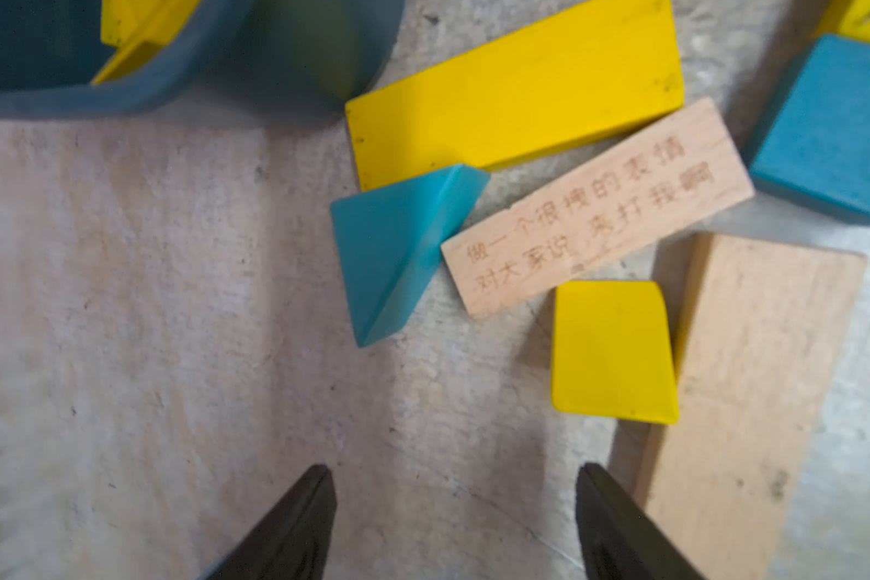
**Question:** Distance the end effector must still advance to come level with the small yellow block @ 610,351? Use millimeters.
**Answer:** 15 mm forward.

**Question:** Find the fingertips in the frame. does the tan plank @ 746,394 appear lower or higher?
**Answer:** The tan plank @ 746,394 is higher in the frame.

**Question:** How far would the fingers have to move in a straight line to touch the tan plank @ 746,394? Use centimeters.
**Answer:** Around 7.4 cm, I'd say.

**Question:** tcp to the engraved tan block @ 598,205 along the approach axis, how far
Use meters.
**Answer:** 0.030 m in the pointing direction.

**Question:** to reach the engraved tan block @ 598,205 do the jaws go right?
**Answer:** Yes.

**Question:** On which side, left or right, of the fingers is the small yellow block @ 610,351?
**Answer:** I'd say right.

